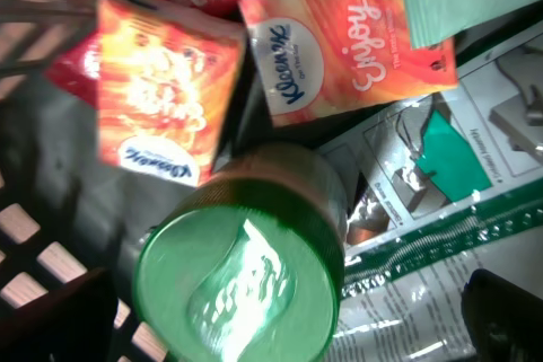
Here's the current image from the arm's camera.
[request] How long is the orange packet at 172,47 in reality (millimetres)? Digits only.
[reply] 72
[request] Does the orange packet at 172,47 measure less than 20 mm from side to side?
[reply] no
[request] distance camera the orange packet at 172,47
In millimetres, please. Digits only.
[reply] 130
